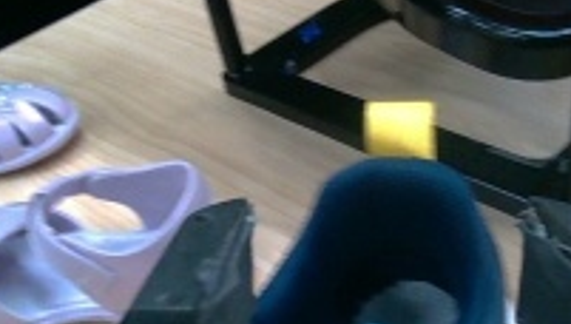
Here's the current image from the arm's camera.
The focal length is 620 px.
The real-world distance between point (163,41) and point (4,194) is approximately 18.9 centimetres.
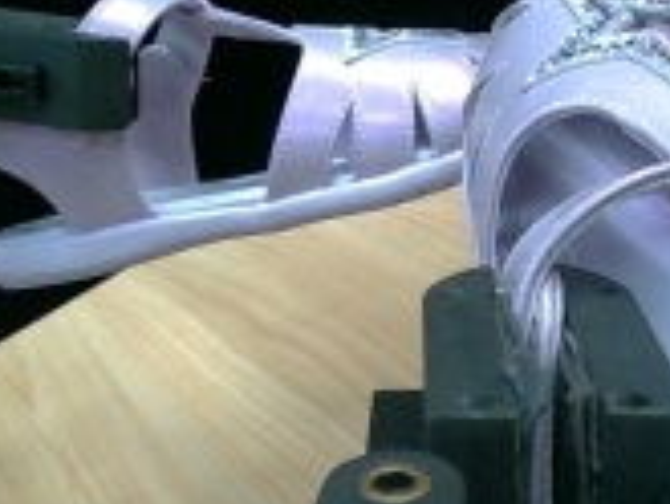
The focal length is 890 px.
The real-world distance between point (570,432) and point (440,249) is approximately 38.6 centimetres.
